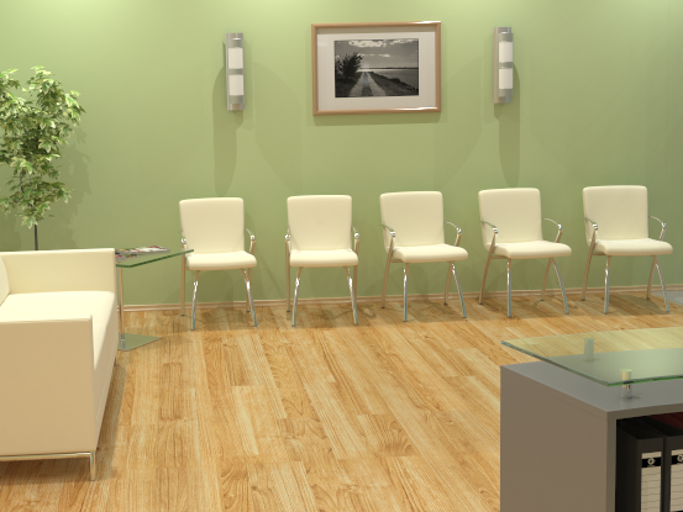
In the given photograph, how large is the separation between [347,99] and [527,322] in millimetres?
2160

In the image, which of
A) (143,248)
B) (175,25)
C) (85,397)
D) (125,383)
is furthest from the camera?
(175,25)

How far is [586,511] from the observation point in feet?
7.71

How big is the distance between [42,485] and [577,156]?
17.7 feet

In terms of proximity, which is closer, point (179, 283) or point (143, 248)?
point (143, 248)

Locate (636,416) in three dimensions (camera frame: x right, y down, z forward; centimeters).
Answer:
(59, 32, 228)

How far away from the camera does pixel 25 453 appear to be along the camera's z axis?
4.77 m

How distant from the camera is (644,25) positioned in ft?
28.5

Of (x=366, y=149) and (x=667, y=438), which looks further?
(x=366, y=149)

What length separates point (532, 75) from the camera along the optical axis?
8.62m

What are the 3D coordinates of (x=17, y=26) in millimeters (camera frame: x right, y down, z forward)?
(-2412, -1714, 7960)

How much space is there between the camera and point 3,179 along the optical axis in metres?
8.12

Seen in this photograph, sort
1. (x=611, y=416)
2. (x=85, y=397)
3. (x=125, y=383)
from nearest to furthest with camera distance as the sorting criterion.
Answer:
1. (x=611, y=416)
2. (x=85, y=397)
3. (x=125, y=383)

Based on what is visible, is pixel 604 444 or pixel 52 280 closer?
pixel 604 444

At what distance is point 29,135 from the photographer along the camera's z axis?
758 cm

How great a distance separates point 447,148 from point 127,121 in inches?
97.8

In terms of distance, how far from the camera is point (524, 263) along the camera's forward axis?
8844 millimetres

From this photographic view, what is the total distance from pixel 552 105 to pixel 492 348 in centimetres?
240

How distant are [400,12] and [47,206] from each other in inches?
120

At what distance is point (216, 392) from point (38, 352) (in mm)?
1667

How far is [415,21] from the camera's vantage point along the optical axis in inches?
331

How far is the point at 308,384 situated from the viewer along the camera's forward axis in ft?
21.0

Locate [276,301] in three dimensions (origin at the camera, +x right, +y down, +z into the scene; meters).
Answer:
(-0.51, 0.36, 8.58)
